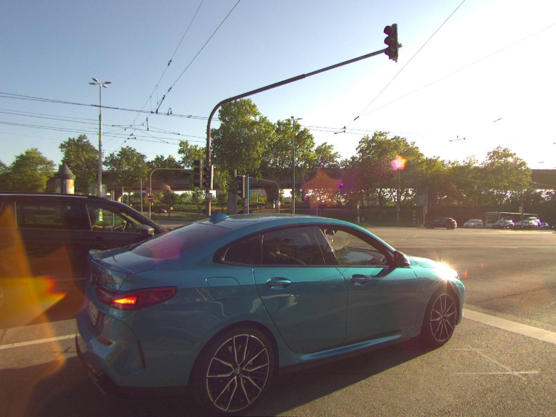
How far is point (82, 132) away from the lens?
221 ft

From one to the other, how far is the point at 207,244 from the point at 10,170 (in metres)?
97.2

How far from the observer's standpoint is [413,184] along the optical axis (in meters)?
69.7

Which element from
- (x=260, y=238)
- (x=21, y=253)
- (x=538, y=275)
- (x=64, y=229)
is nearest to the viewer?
(x=260, y=238)

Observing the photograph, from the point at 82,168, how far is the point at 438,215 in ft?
249

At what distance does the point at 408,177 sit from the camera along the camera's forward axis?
66055 millimetres

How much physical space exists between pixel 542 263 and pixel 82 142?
247 feet

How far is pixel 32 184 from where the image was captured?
7212cm

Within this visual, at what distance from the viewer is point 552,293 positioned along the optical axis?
22.1 feet

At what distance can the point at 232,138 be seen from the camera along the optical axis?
46543mm

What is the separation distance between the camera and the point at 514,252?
1351 cm

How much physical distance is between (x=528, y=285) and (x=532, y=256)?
234 inches

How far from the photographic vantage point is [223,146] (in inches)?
1879

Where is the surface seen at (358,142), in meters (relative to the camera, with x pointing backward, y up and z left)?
(-75.08, 13.63, -17.24)

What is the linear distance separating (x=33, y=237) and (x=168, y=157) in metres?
53.7

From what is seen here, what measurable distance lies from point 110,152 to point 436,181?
222 ft

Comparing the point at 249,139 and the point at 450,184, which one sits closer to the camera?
the point at 249,139

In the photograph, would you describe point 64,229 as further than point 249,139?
No

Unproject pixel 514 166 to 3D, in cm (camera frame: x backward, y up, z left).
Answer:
(-8206, 924, -5483)

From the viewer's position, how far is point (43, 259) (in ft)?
14.3

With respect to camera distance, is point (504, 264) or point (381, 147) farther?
point (381, 147)

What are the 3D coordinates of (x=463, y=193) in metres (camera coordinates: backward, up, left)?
(-70.67, 2.88, -37.22)

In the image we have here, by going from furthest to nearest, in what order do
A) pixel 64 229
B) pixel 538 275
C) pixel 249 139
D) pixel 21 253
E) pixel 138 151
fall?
pixel 138 151
pixel 249 139
pixel 538 275
pixel 64 229
pixel 21 253
